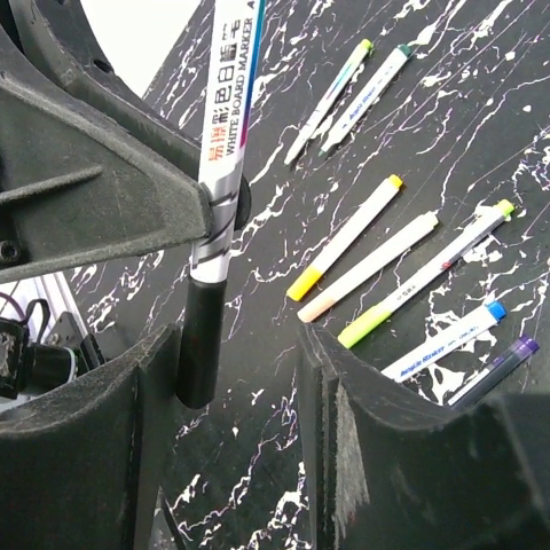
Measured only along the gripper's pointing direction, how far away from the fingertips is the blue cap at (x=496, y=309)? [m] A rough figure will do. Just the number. 0.07
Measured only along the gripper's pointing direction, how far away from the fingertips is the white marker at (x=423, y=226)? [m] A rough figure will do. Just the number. 0.14
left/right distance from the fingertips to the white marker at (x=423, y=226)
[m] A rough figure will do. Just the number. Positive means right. 0.12
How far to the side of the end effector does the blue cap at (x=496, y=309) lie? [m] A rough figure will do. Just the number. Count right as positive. 0.15
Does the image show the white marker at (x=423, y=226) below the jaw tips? no
